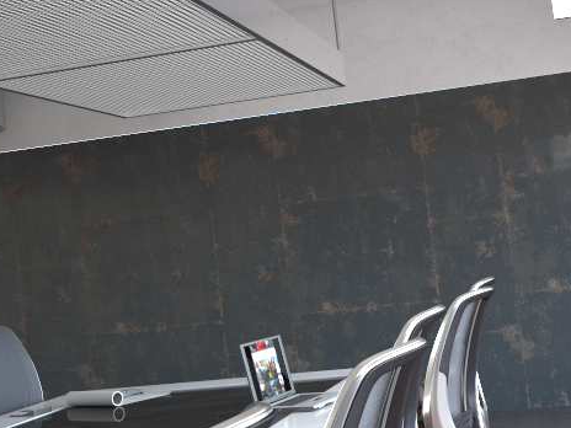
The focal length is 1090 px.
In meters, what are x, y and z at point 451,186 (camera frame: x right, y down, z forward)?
(1.30, -0.22, 8.55)

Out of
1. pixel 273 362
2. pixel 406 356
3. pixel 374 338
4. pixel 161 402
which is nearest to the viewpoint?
pixel 406 356

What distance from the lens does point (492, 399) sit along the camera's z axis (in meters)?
8.44

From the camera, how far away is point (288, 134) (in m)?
8.90

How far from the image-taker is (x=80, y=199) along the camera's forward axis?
9385 mm

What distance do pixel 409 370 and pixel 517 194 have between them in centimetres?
628

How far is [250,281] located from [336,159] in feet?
4.02

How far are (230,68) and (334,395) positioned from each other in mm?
1780

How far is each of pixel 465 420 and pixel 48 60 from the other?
2319 mm

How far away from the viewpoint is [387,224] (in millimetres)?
8681

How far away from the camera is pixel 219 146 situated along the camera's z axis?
29.7ft

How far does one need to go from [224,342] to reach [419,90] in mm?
2600

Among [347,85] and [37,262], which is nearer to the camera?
[347,85]

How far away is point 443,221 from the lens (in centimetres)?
856

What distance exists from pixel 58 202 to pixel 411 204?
3057mm

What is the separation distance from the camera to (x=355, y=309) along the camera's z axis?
8738 mm

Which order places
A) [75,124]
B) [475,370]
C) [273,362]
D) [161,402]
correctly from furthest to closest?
[75,124], [161,402], [273,362], [475,370]

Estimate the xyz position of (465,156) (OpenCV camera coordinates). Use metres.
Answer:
(1.42, -0.45, 8.52)

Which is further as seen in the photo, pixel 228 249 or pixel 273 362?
pixel 228 249

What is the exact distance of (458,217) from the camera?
8526 mm

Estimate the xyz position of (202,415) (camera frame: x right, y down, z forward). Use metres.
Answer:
(-0.34, 0.83, 4.54)

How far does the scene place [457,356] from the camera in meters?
4.24

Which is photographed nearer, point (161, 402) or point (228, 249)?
point (161, 402)
